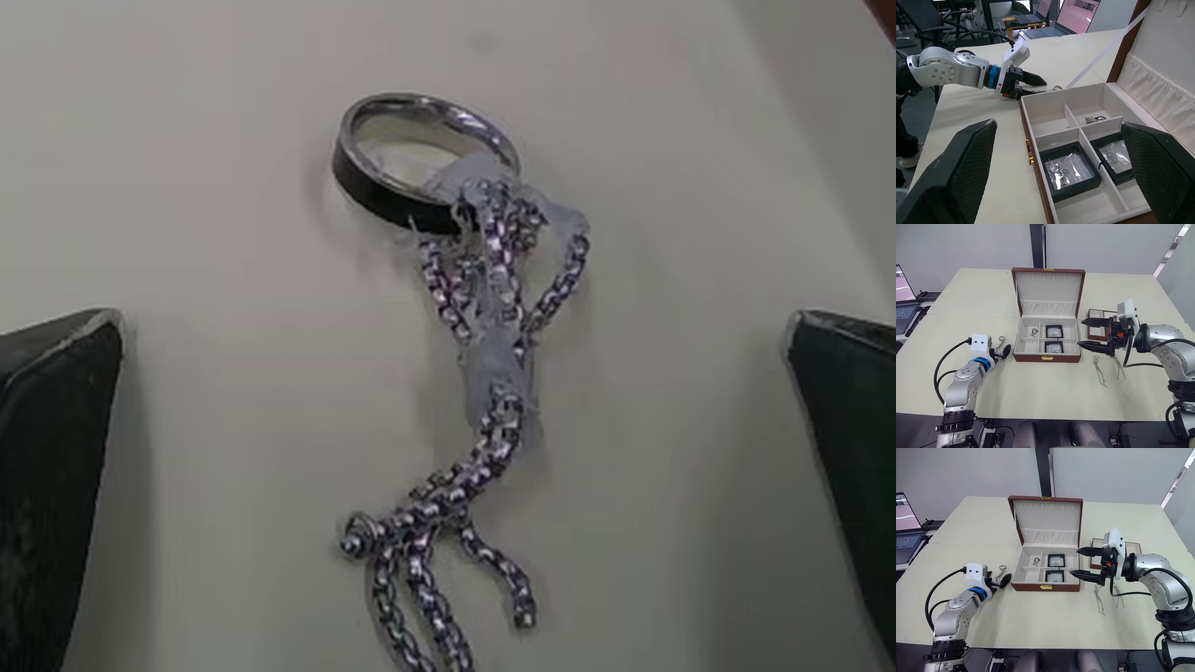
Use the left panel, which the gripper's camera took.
- How far away from the viewer does the spot at 682,358 sit?
- ~10.7 cm
- Of the spot at 846,11 and the spot at 414,189, which sits deeper in the scene?
- the spot at 846,11
- which of the spot at 826,64 and the spot at 373,362 does the camera see from farther away
- the spot at 826,64
